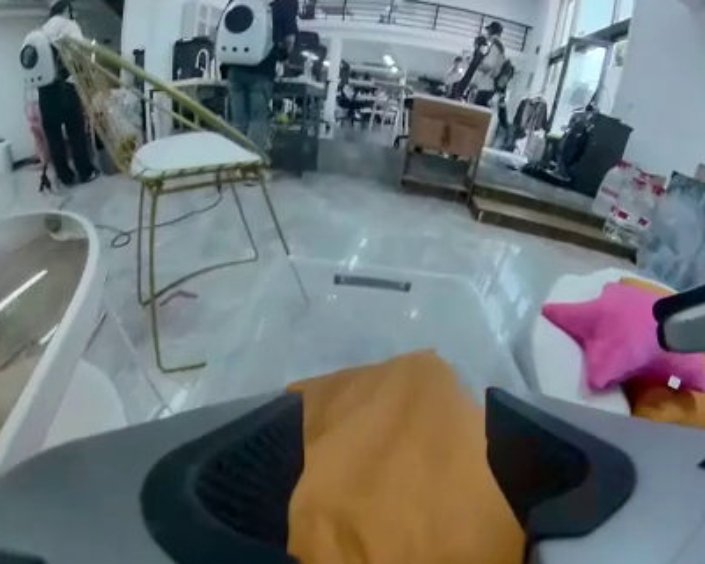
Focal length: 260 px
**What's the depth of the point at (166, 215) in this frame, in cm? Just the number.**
137.9

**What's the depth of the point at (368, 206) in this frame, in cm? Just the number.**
173.2

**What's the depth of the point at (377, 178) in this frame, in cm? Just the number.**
236.1

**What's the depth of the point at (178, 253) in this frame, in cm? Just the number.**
106.5

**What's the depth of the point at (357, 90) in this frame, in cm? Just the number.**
407.2

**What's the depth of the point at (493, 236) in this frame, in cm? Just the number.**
154.6

